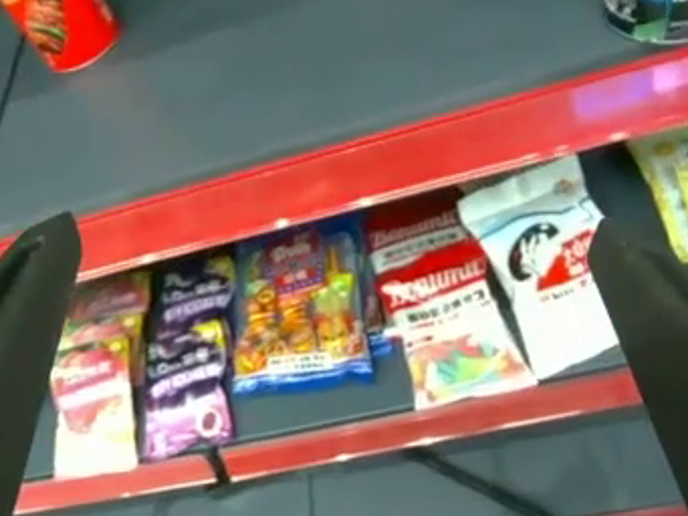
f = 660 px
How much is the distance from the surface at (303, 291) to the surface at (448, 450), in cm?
about 44.6 centimeters
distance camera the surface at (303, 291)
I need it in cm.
about 78.4 centimeters
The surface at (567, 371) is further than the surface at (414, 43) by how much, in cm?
about 29.0 centimeters
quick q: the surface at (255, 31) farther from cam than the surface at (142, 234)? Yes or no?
yes
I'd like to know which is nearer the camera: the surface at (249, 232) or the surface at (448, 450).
the surface at (249, 232)
